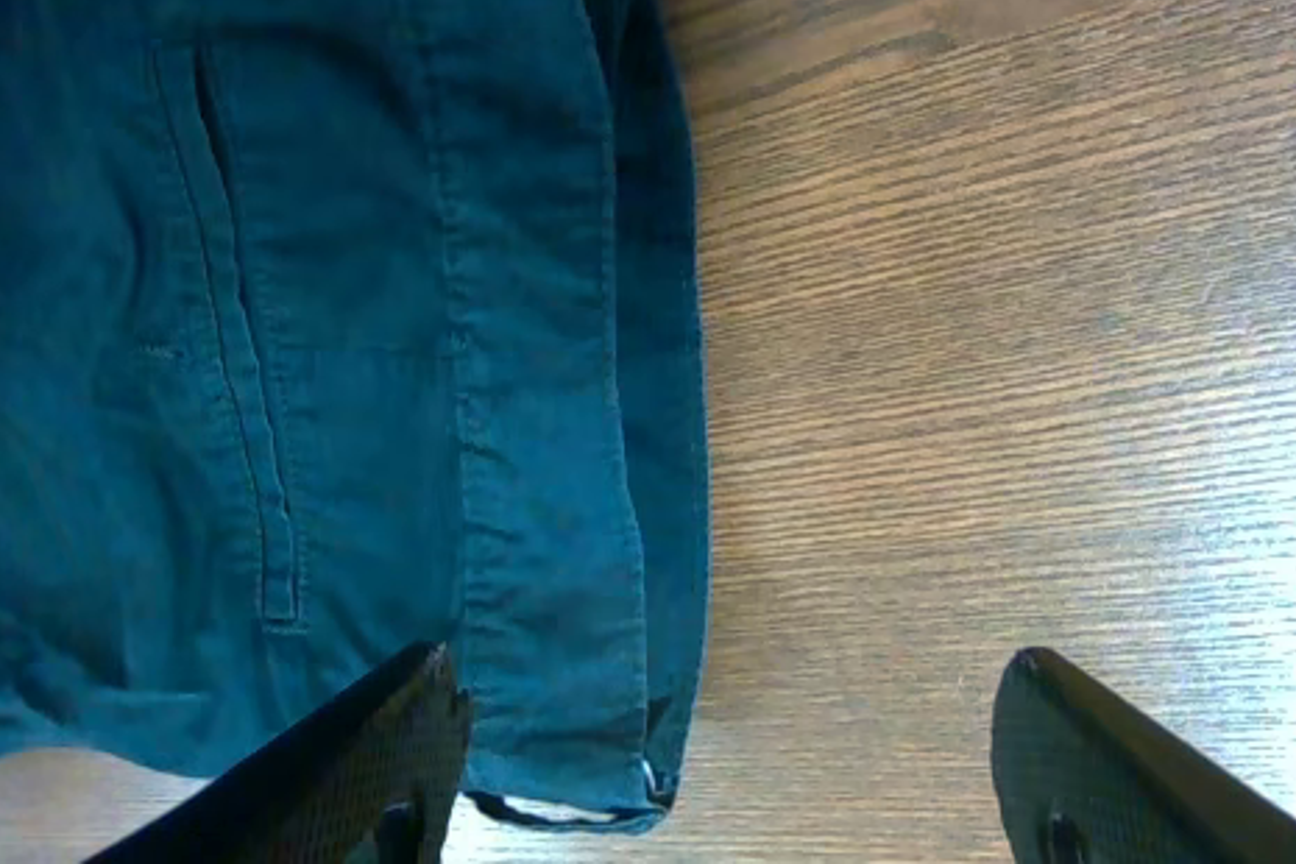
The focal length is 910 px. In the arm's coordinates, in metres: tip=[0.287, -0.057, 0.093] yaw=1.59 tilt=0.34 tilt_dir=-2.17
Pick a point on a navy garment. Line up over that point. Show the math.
Navy garment: pixel (274, 372)
Going straight down, the gripper lands at: (867, 412)
Gap right in the image ≈ -0.139 m
Gap up in the image ≈ 0.003 m
Image right, in the arm's axes = (cos(yaw), sin(yaw)) = (cos(1.59), sin(1.59)) = (-0.019, 1.000)
Image up, in the arm's axes = (-sin(yaw), cos(yaw)) = (-1.000, -0.019)
Move = gap right · image right + gap up · image up = -0.139 · (-0.019, 1.000) + 0.003 · (-1.000, -0.019) = (0.000, -0.139) m
Goal = tip + move = (0.287, -0.057) + (0.000, -0.139) = (0.287, -0.196) m
Distance to move = √(0.000² + (-0.139)²) = 0.139 m
Lined up to begin with (within 0.02 m)? 0.139 ≥ 0.02, so no
